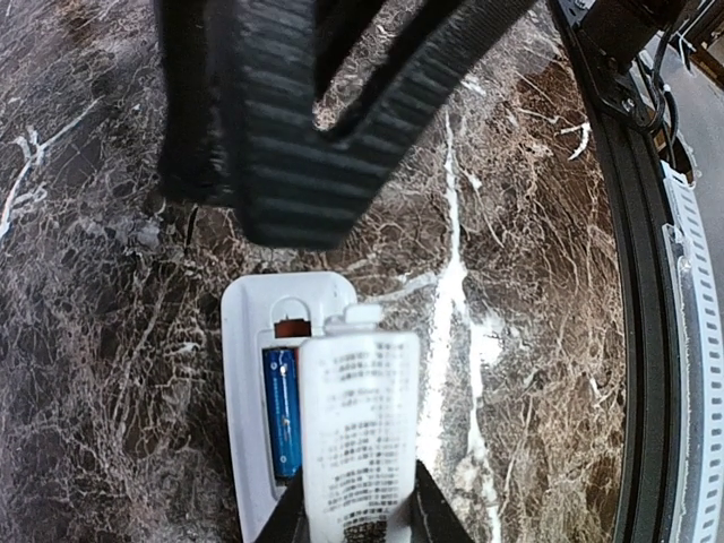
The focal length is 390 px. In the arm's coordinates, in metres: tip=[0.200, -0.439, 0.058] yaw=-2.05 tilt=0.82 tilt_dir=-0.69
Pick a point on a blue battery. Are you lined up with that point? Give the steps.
Blue battery: pixel (279, 361)
Where the gripper would land if it went straight down: (361, 479)
Offset right in the image ≈ -0.022 m
Offset up in the image ≈ 0.035 m
Image right, in the arm's axes = (cos(yaw), sin(yaw)) = (cos(-2.05), sin(-2.05)) = (-0.461, -0.887)
Image up, in the arm's axes = (-sin(yaw), cos(yaw)) = (0.887, -0.461)
Move = offset right · image right + offset up · image up = -0.022 · (-0.461, -0.887) + 0.035 · (0.887, -0.461) = (0.041, 0.003) m
Target = tip + move = (0.200, -0.439) + (0.041, 0.003) = (0.241, -0.436) m
Length of the move = √(0.041² + 0.003²) = 0.041 m
Lined up (within 0.02 m)? 0.041 ≥ 0.02, so no
